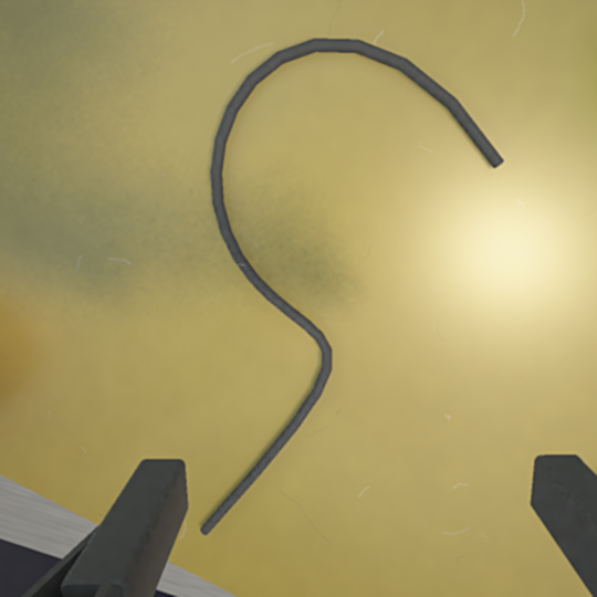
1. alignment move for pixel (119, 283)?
left 4.2in, up 1.0in
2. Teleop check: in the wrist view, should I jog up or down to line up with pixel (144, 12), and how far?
up 5.7in
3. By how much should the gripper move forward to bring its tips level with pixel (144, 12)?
4.9in
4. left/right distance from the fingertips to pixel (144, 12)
left 3.3in
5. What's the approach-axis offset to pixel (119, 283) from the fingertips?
5.1in
